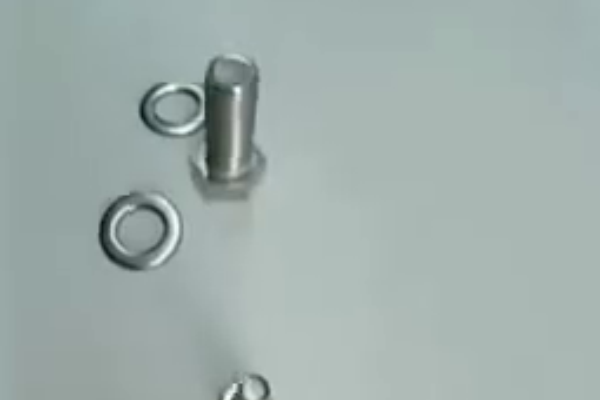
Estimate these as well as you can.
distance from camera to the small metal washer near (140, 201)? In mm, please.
219

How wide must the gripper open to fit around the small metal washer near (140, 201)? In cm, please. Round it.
4

